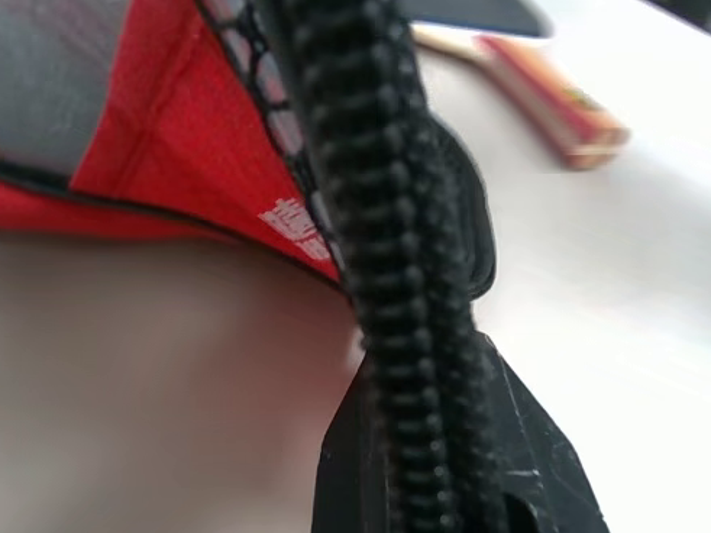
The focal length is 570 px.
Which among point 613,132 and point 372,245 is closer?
point 372,245

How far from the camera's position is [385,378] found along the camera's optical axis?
0.060 m

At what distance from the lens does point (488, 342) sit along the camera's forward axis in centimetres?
8.7

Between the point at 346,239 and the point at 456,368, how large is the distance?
0.018 meters

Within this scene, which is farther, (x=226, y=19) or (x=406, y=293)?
(x=226, y=19)

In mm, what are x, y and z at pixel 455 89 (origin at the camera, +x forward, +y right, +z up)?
(292, 51, 90)

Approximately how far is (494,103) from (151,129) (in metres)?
0.226

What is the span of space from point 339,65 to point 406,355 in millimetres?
29

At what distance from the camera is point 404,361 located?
59 mm

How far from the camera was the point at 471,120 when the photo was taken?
0.906 feet

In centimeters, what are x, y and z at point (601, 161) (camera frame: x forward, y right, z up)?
(27.9, 12.1, 5.2)

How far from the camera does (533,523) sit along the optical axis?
59 mm

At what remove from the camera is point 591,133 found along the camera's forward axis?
0.861 feet

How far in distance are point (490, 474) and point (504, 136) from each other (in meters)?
0.238

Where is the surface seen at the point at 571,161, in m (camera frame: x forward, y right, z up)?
(0.274, 0.104, 0.051)

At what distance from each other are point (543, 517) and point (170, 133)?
85mm

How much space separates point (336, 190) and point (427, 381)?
0.072 feet

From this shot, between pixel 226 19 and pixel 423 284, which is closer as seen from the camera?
pixel 423 284

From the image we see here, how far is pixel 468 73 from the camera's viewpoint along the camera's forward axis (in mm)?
307

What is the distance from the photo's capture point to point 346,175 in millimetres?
54

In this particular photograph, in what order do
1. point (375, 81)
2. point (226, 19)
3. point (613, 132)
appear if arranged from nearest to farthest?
point (375, 81) < point (226, 19) < point (613, 132)

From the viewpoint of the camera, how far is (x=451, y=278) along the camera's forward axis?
0.058 meters

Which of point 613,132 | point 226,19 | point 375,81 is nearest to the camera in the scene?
point 375,81
